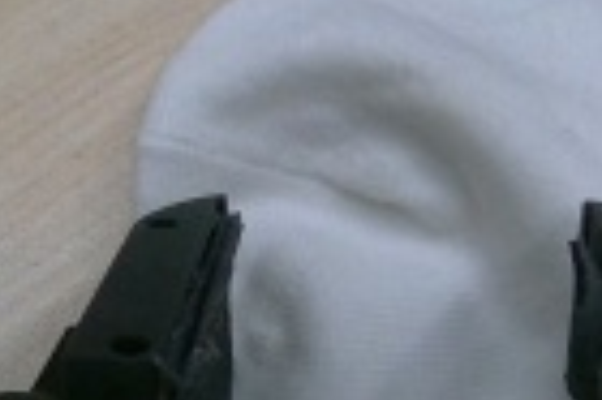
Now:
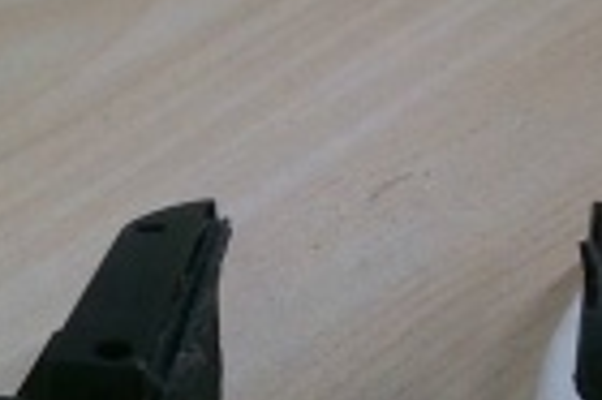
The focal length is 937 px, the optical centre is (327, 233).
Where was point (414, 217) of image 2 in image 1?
out of view
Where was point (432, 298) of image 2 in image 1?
[115, 52]
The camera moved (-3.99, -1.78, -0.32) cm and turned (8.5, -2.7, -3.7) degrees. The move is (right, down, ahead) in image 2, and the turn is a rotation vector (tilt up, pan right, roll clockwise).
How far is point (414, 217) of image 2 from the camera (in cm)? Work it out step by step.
In image 1: out of view, so can't triangulate
Depth by eye ≈ 15.3 cm
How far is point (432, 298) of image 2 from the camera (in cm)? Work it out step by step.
In image 1: (115, 52)
Lens distortion: small
Without the rotation = (115, 52) rotated by (-8.5, 2.7, 3.7) degrees = (172, 183)
Disparity in x = 172 - 432 = -260 px
Pixels from centre = 172 - 327 = -155 px
Depth = (focal length × move right - pixels from centre × move ahead) / disparity = (937 × (-3.99) - (-155) × (-0.32)) / (-260) = (-3738.63 - 49.6) / (-260) = -3788.23 / (-260) = 14.6 cm
